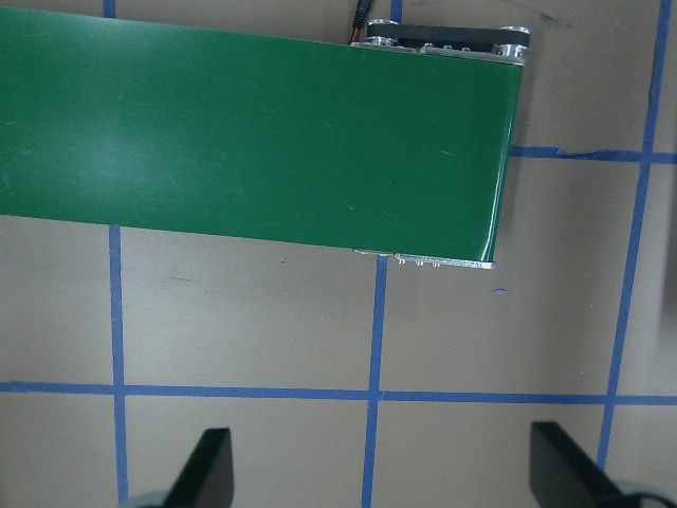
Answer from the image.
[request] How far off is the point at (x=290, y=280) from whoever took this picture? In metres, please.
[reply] ~0.456 m.
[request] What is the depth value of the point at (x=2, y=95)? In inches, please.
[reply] ~14.1 in.
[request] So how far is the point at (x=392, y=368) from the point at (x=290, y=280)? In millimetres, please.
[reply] ~132 mm.
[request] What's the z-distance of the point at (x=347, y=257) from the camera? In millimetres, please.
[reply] ~455 mm.
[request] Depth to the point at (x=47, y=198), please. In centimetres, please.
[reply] ~36.9 cm.
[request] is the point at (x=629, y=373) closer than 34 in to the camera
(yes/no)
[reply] Yes.
